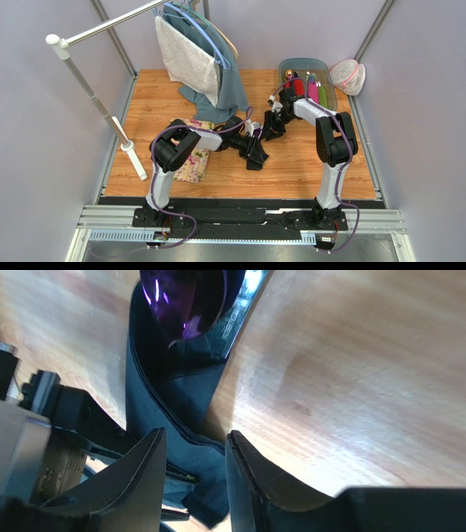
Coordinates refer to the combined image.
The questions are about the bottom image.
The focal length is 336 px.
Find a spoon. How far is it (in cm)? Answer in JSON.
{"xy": [181, 277], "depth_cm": 12.3}
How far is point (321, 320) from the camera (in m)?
0.117
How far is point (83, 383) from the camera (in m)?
0.270
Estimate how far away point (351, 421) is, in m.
0.136
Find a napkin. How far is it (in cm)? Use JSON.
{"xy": [179, 405], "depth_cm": 19.2}
